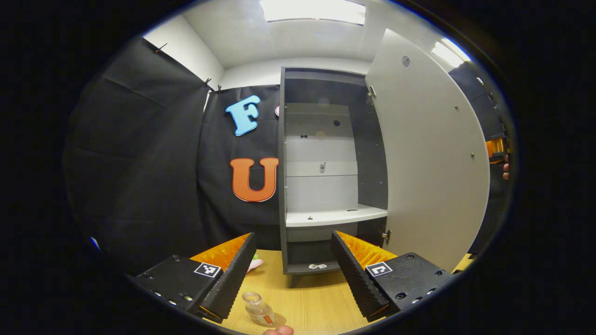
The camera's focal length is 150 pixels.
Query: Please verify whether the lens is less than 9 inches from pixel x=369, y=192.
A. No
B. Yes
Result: A.
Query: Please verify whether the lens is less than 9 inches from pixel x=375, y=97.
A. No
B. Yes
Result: A.
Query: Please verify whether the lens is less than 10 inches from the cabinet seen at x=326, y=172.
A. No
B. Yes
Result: A.
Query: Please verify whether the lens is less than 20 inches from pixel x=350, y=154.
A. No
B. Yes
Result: A.
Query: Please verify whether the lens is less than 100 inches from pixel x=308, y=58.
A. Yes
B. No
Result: A.
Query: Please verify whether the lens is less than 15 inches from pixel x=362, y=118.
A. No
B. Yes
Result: A.
